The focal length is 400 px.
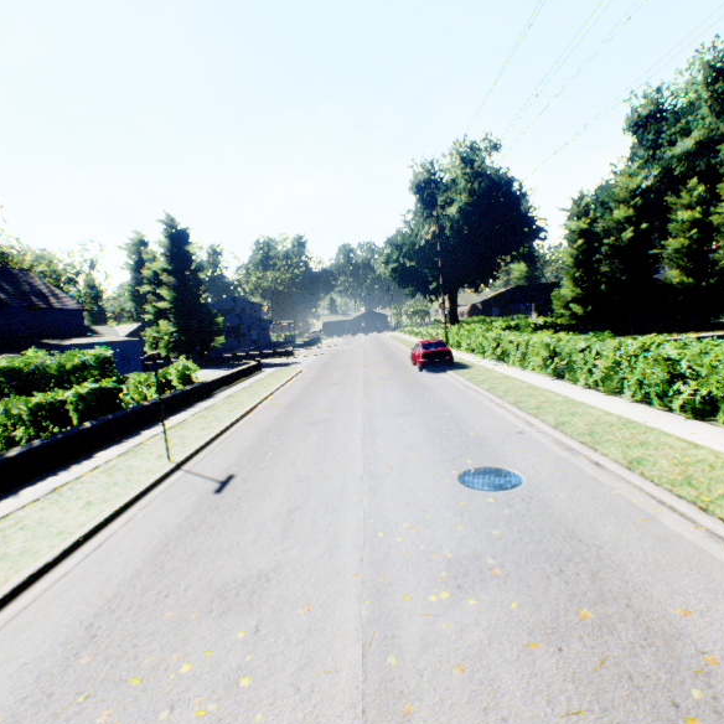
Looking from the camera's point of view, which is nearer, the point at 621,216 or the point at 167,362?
the point at 621,216

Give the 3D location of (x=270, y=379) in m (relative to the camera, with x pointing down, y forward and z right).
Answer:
(1.11, 24.04, -5.44)

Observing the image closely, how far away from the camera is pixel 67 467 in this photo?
396 inches

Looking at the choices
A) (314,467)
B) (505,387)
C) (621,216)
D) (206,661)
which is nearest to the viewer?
(206,661)

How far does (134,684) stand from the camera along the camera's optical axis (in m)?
3.56

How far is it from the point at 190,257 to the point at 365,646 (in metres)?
44.8

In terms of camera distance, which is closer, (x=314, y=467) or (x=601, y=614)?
(x=601, y=614)

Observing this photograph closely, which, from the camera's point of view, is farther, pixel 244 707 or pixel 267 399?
pixel 267 399

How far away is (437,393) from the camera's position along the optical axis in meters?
15.4

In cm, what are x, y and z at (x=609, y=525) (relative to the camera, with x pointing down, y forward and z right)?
(220, 523, 333)

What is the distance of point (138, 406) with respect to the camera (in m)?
14.2

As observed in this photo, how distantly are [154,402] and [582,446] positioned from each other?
1426 cm

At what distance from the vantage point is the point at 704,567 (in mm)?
4232

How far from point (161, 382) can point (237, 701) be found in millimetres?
16044

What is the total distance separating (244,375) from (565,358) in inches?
766

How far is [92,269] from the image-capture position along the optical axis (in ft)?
163

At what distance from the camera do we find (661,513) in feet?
17.6

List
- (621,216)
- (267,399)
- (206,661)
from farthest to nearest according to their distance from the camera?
1. (621,216)
2. (267,399)
3. (206,661)

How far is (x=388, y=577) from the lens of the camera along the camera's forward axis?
463 centimetres

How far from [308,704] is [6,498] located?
8.52m

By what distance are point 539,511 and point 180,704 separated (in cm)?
484

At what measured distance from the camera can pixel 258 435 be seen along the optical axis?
1172 cm

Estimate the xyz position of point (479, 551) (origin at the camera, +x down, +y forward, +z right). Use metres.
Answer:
(2.39, 4.94, 1.48)
